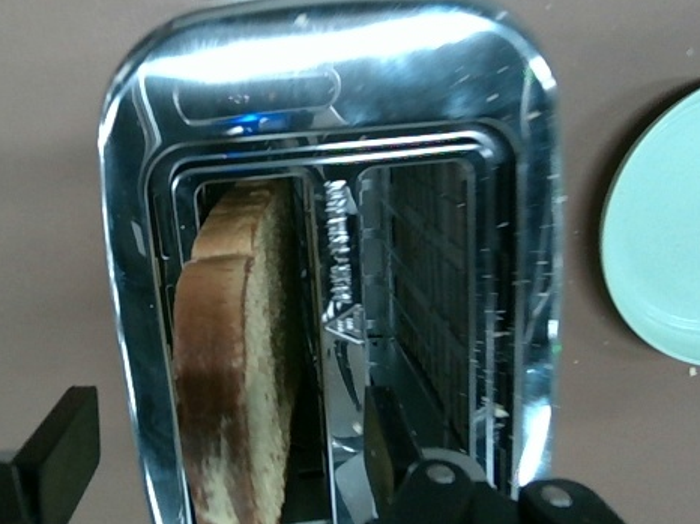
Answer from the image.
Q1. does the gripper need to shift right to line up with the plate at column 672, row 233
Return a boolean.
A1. true

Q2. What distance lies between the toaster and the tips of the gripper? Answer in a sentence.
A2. The toaster is 10.2 centimetres away.

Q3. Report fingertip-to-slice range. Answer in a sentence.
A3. The slice is 2.7 centimetres away.

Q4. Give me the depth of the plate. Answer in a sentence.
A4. Its depth is about 37.8 centimetres.

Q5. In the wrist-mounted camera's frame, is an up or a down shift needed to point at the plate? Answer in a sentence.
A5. It's up.

